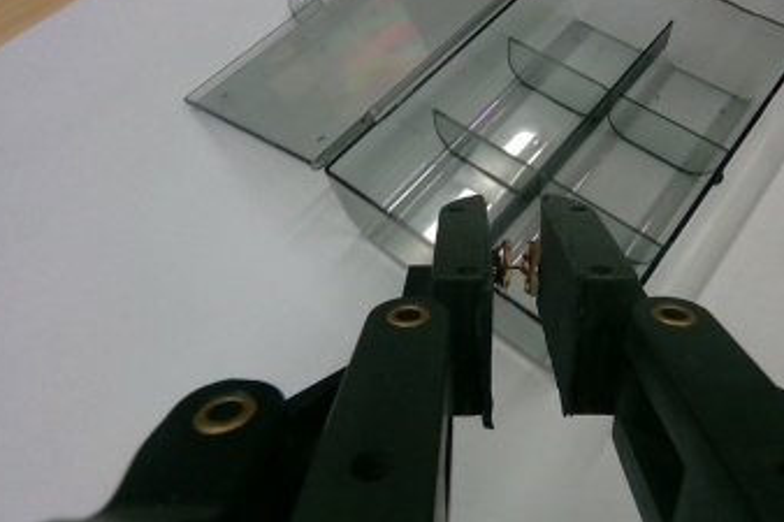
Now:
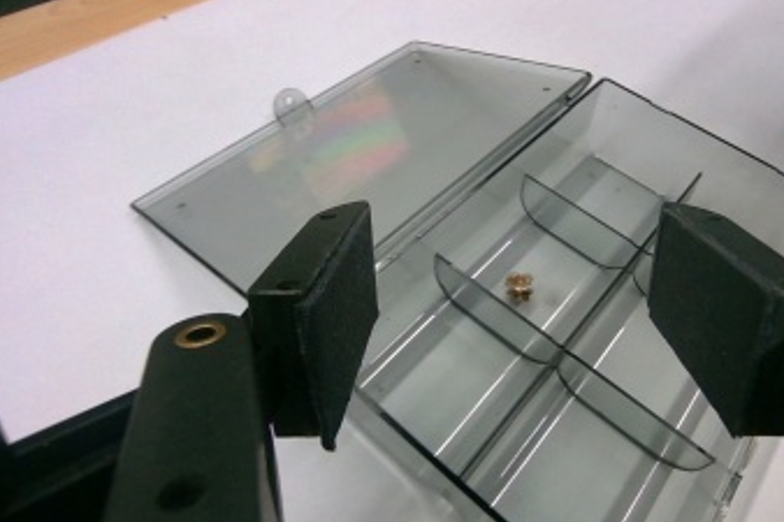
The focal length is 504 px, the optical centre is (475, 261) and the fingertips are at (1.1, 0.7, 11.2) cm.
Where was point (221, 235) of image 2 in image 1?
[261, 116]
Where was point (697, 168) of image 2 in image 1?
[669, 18]
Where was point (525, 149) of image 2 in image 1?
[503, 12]
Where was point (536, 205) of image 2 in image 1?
[525, 68]
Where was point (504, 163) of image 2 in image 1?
[484, 25]
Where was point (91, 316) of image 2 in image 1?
[170, 187]
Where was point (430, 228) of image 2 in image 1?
[421, 83]
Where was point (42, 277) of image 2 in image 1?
[127, 161]
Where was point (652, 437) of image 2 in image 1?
[622, 241]
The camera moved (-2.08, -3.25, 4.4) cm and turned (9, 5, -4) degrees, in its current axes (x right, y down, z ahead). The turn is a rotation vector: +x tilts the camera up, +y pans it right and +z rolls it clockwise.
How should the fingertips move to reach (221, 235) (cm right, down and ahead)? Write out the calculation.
Match in image 1: (261, 116)
Lens distortion: small
With the camera's turn undone = (261, 116) rotated by (-9, -5, 4) degrees = (224, 179)
Parallax in y = 179 − 235 = -56 px
Pixels from centre = 179 − 261 = -82 px
Depth = (focal length × move down − pixels from centre × move ahead) ÷ parallax = (504 × (-3.25) − (-82) × 4.4) ÷ (-56) = (-1638 − (-360.8)) ÷ (-56) = -1277.2 ÷ (-56) = 22.8 cm
Right of the camera = (x − centre x) × depth ÷ focal length = (221 − 475) × 22.8 ÷ 504 = -11.5 cm
Down from the camera = (y − centre y) × depth ÷ focal length = (235 − 261) × 22.8 ÷ 504 = -1.2 cm
From the fingertips = (right, down, depth) − fingertips = (-11.5, -1.2, 22.8) − (1.1, 0.7, 11.2) = (-12.6, -1.9, 11.6) cm
If I closed now, would that point be between the fingertips? no
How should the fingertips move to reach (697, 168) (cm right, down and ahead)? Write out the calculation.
Match in image 1: (669, 18)
Lens distortion: small
With the camera's turn undone = (669, 18) rotated by (-9, -5, 4) degrees = (623, 126)
Parallax in x = 623 − 697 = -74 px
Pixels from centre = 623 − 475 = 148 px
Depth = (focal length × move right − pixels from centre × move ahead) ÷ parallax = (504 × (-2.08) − 148 × 4.4) ÷ (-74) = (-1048.32 − 651.2) ÷ (-74) = -1699.52 ÷ (-74) = 23.0 cm
Right of the camera = (x − centre x) × depth ÷ focal length = (697 − 475) × 23.0 ÷ 504 = 10.1 cm
Down from the camera = (y − centre y) × depth ÷ focal length = (168 − 261) × 23.0 ÷ 504 = -4.2 cm
From the fingertips = (right, down, depth) − fingertips = (10.1, -4.2, 23.0) − (1.1, 0.7, 11.2) = (9.0, -4.9, 11.8) cm
If I closed now, would that point be between the fingertips? no
